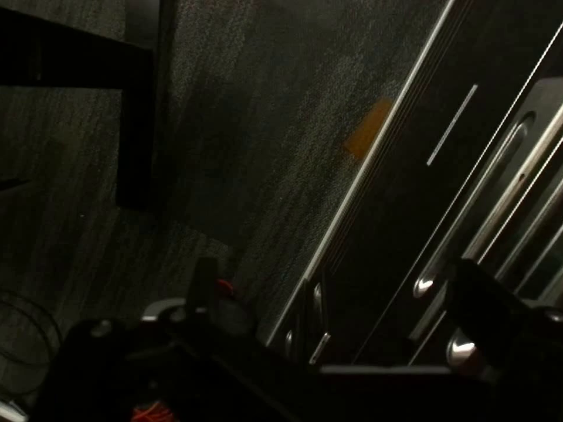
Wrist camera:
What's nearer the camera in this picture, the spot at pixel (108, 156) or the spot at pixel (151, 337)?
The spot at pixel (151, 337) is in front.
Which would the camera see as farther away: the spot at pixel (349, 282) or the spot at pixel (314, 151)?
The spot at pixel (314, 151) is deeper.
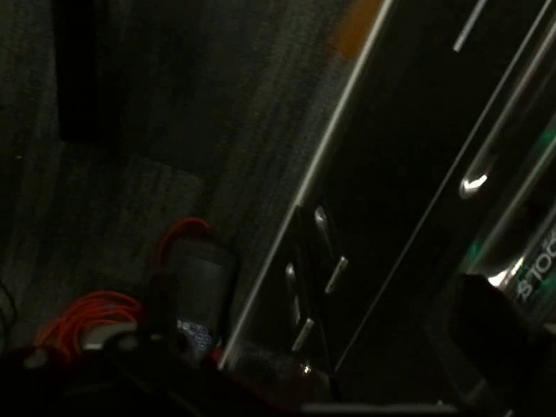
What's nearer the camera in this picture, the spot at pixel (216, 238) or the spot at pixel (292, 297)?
The spot at pixel (292, 297) is in front.
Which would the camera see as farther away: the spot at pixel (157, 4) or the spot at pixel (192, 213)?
The spot at pixel (192, 213) is deeper.
